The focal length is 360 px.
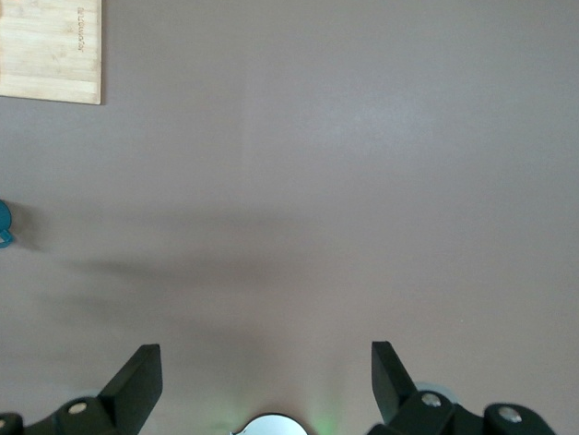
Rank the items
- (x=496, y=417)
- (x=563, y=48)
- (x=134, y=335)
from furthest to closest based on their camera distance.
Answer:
(x=134, y=335)
(x=563, y=48)
(x=496, y=417)

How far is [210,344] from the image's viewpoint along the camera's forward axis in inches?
27.81

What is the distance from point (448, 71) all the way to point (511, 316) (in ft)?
1.519

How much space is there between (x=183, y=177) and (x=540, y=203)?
2.107 feet

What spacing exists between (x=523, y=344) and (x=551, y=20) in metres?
0.571

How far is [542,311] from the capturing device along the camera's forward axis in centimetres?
66.1

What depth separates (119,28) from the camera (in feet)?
2.007

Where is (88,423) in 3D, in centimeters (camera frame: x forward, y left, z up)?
(9.7, 5.5, -5.6)

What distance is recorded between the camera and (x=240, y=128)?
2.073 ft

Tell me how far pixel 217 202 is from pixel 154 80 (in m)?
0.239

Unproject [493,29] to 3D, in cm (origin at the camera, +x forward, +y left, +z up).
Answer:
(58.4, -33.8, 31.1)

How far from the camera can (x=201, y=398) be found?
28.70 inches

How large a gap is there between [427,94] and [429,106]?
20mm

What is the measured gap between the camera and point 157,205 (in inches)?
26.11

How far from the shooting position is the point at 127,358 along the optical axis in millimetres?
721

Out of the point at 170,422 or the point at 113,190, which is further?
the point at 170,422

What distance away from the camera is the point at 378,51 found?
1.964 feet

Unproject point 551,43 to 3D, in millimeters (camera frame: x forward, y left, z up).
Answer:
(583, -433, 286)

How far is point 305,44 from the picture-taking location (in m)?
0.603

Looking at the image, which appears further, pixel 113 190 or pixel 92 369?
pixel 92 369

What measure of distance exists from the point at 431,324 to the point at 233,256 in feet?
1.310

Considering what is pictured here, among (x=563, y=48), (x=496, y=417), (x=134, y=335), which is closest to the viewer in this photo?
(x=496, y=417)

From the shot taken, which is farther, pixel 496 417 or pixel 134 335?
pixel 134 335
